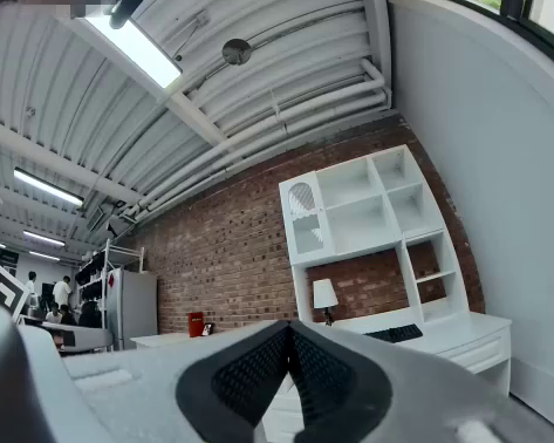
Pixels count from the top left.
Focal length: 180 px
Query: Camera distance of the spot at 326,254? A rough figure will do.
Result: Roughly 105 cm from the viewpoint.
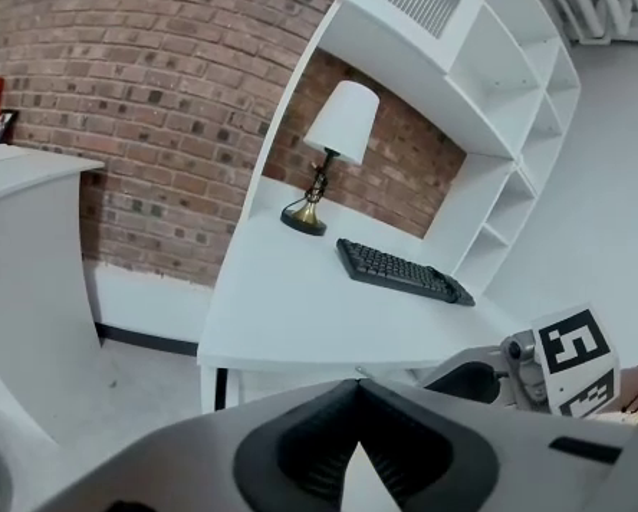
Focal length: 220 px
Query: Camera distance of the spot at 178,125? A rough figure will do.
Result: Roughly 60 cm from the viewpoint.
